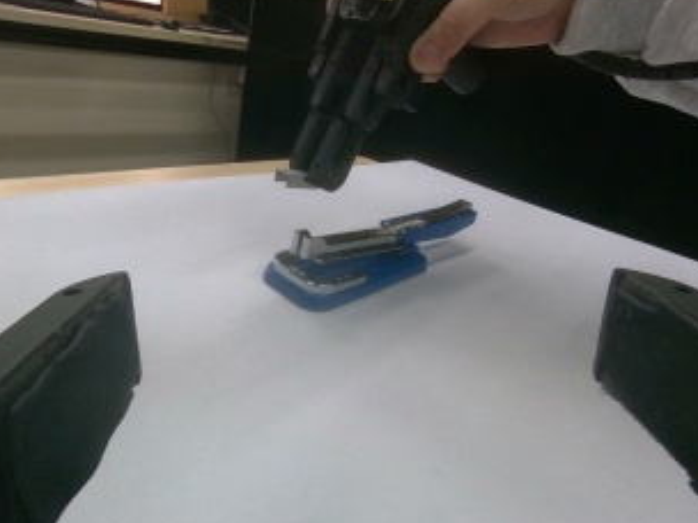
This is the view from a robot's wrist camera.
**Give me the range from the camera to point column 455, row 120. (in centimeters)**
107.9 centimeters

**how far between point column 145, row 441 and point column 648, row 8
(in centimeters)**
34.2 centimeters

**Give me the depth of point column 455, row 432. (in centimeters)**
24.1 centimeters

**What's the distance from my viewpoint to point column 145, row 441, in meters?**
0.196 meters

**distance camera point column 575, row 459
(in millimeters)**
243 millimeters

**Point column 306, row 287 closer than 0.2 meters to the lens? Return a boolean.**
false

